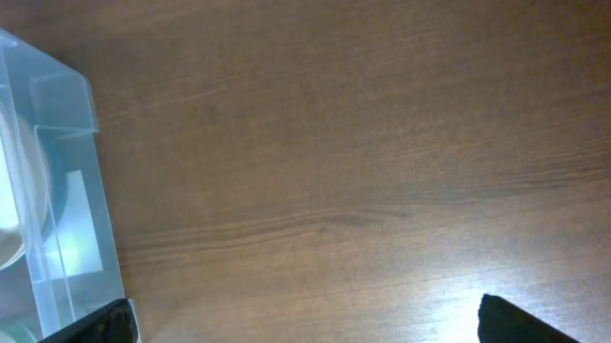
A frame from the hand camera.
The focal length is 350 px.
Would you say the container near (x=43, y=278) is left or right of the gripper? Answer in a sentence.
To reach the container near (x=43, y=278), the hand has to go left.
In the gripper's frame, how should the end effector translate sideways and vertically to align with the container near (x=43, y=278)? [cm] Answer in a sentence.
The sideways and vertical offset from the gripper's axis to the container near (x=43, y=278) is 21.2 cm to the left and 11.3 cm down.
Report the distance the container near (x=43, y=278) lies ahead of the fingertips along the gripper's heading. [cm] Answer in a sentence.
Counting only the direction the gripper points, the container near (x=43, y=278) is ahead of the jaw tips by 15.6 cm.
